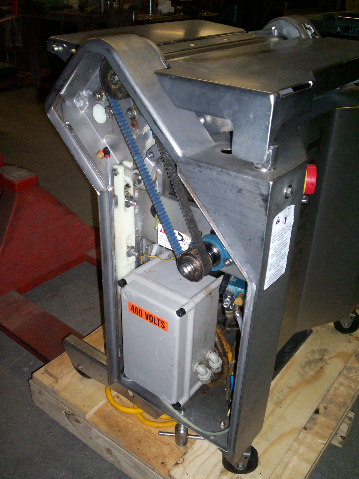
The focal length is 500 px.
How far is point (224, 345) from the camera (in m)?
1.183
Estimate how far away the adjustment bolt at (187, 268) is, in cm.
98.6
